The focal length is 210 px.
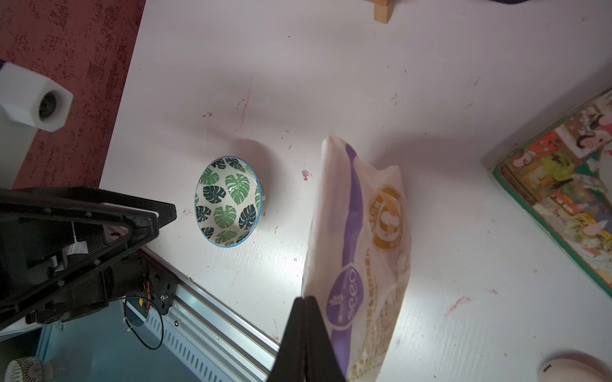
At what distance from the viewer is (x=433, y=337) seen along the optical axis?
0.24 m

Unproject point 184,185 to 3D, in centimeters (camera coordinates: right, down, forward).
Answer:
(-23.1, -0.4, 41.9)

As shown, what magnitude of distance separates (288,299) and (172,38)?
55.0 centimetres

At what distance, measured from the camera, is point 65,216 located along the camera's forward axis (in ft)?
0.37

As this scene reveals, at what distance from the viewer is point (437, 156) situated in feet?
0.83

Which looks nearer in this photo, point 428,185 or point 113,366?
point 428,185

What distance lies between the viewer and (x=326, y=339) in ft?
0.22

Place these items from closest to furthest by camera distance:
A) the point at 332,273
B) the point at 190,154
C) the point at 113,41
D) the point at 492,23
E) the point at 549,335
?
the point at 332,273 → the point at 549,335 → the point at 492,23 → the point at 190,154 → the point at 113,41

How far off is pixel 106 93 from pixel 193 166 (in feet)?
1.27

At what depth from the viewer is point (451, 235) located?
24.3 cm

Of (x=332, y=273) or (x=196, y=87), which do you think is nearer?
(x=332, y=273)

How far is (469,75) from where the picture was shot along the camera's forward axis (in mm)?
248

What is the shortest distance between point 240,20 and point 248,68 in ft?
0.31

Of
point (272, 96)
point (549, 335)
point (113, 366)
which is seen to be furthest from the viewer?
point (113, 366)

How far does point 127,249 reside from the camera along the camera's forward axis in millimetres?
130

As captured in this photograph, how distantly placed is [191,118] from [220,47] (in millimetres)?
138

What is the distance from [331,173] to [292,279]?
0.838ft

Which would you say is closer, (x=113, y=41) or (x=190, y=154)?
(x=190, y=154)

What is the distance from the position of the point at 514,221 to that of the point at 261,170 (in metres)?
0.32

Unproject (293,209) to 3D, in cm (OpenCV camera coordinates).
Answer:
(-1.3, 3.1, 32.2)

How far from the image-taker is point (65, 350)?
0.54 m

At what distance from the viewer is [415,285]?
0.25m

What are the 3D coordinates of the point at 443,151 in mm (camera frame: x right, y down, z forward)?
(167, -39, 252)
